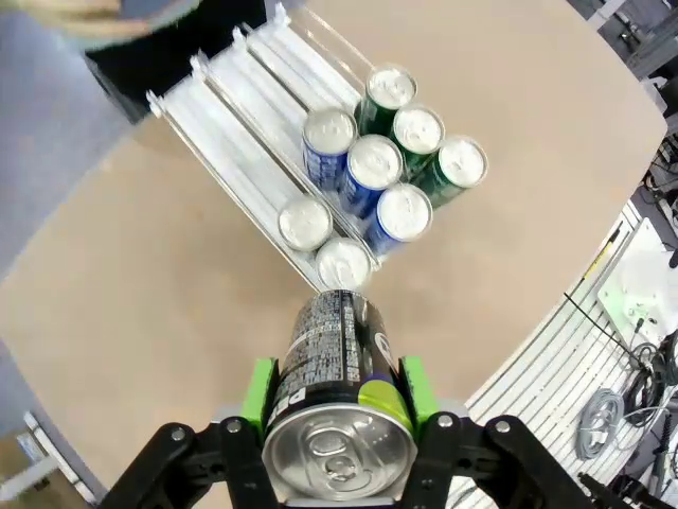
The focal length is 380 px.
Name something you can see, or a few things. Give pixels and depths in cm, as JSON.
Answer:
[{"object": "white dispenser", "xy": [239, 122], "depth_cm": 47.8}, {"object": "held can", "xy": [337, 366], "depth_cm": 12.0}]

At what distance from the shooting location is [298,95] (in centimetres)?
48.7

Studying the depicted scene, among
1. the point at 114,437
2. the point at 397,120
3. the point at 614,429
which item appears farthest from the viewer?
the point at 614,429

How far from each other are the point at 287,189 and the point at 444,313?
256 mm

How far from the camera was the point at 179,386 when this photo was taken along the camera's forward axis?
1.471 ft

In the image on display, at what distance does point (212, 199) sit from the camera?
472 millimetres

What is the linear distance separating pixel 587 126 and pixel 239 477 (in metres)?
0.682

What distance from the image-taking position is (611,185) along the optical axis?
518mm

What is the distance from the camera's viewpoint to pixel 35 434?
3.757 ft

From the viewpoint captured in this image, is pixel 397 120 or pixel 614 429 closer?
pixel 397 120

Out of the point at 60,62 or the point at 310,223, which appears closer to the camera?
the point at 310,223

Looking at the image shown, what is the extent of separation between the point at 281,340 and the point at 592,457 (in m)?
0.681

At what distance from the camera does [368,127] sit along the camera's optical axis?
394 mm

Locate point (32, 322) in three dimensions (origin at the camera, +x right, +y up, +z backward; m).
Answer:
(-0.466, -0.098, -0.437)

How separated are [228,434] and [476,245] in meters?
0.451

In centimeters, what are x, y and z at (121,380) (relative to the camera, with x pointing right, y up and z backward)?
(-29.8, -16.6, -44.2)

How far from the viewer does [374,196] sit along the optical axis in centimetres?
36.2

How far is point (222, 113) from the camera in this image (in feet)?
1.565
